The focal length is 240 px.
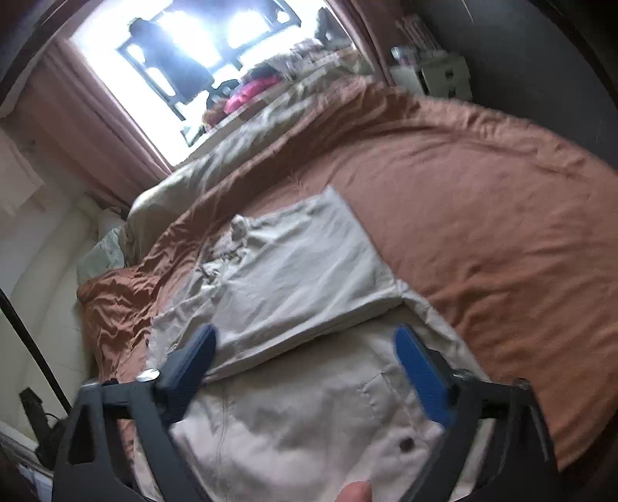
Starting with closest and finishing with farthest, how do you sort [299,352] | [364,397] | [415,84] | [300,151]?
[364,397] < [299,352] < [300,151] < [415,84]

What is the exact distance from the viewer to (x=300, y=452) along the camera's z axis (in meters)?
0.227

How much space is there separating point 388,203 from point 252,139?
0.672m

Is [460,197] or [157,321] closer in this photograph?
[460,197]

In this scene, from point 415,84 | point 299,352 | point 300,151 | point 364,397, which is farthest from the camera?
point 415,84

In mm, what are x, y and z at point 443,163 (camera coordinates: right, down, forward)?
(282, -190, 404)

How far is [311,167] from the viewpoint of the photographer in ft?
2.169

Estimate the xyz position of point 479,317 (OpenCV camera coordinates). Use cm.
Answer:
(20.9, 7.1, 22.6)

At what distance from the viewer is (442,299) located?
0.877 feet

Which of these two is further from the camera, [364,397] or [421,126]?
[421,126]

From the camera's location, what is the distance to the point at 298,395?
0.931 ft

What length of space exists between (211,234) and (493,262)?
0.747m

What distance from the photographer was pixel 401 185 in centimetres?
43.7

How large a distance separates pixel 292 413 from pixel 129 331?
0.788 metres

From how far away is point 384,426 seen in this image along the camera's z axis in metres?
0.207

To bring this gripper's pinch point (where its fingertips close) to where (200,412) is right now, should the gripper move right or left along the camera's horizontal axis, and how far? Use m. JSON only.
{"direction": "left", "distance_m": 0.188}

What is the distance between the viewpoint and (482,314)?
0.226m

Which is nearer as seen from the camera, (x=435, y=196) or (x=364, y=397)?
(x=364, y=397)

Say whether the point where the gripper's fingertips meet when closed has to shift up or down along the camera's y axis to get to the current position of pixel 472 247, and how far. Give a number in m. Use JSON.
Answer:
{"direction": "up", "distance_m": 0.051}

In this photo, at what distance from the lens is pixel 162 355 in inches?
20.02

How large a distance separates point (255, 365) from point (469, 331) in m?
0.302

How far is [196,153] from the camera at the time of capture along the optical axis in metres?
1.345

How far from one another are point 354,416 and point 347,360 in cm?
7.6

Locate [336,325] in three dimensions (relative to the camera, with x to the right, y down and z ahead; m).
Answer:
(0.043, 0.092, 0.315)

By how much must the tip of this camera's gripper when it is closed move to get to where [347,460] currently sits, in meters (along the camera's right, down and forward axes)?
(0.048, 0.194, 0.069)

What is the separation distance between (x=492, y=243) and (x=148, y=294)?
3.296 ft

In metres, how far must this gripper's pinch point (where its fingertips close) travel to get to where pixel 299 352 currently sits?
0.223
